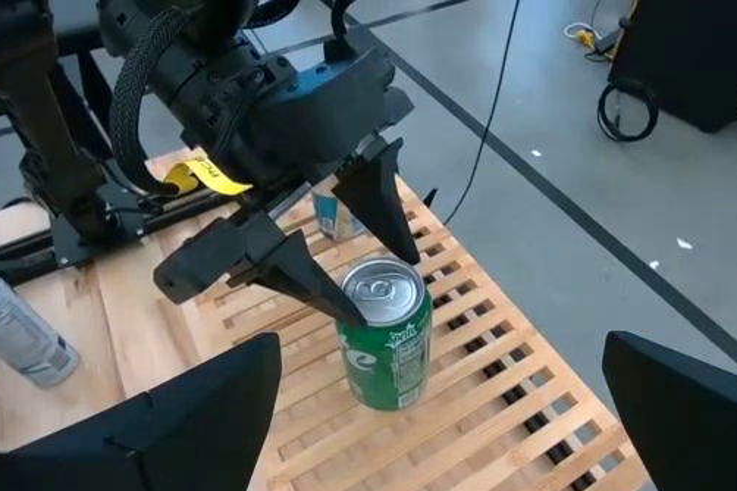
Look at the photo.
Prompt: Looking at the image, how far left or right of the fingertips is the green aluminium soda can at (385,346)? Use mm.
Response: 22 millimeters to the left

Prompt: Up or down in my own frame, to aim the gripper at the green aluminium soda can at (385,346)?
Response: down

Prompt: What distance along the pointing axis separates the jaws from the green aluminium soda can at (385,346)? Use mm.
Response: 170 millimeters

